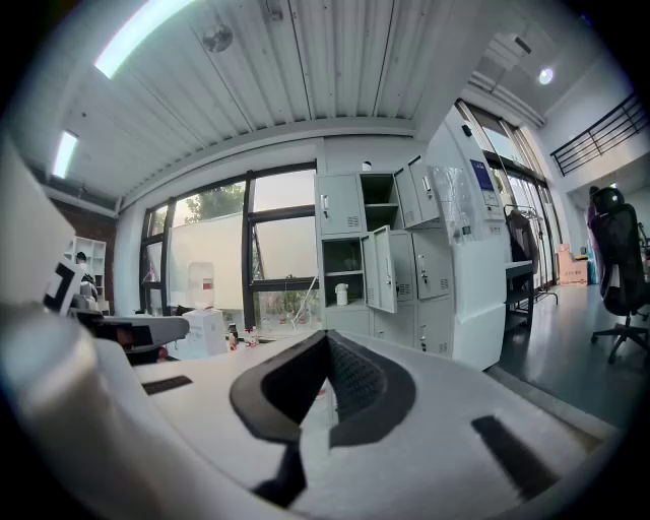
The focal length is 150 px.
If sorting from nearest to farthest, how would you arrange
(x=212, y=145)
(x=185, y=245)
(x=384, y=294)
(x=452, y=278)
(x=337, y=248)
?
(x=384, y=294) < (x=452, y=278) < (x=337, y=248) < (x=212, y=145) < (x=185, y=245)

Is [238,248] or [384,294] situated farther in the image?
[238,248]

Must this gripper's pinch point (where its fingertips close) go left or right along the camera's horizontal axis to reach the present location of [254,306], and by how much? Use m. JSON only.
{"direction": "left", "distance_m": 0.855}

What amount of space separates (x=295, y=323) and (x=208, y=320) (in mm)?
917

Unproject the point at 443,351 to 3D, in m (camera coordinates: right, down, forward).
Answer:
(0.814, 0.666, 0.810)

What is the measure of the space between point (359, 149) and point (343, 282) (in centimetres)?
143.9

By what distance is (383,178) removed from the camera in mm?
1013

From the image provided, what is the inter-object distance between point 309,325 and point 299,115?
8.027 ft

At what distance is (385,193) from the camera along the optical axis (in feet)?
3.909

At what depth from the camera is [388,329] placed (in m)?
0.860

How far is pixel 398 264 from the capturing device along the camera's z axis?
0.899 meters

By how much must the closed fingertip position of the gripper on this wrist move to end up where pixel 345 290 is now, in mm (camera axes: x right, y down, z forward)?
(132, 168, 851)

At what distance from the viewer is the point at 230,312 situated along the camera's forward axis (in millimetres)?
1722

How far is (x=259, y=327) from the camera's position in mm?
1698

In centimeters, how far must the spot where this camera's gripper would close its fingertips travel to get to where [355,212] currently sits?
93.2

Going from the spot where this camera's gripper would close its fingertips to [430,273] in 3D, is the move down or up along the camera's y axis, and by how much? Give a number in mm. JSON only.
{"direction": "down", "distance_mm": 58}

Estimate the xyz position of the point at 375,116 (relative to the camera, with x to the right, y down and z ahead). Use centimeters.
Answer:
(57.8, -165.2, 138.8)

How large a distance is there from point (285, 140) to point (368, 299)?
1.885 meters

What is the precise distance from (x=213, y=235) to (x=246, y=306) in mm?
1108

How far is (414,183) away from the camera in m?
0.821

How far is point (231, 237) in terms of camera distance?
5.959 feet

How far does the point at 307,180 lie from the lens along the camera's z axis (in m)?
1.824

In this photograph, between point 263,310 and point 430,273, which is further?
point 263,310

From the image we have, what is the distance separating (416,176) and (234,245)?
6.680 feet

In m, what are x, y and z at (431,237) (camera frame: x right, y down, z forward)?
(0.692, -0.126, 0.895)

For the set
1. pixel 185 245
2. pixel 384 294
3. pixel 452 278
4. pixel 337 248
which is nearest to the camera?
pixel 384 294
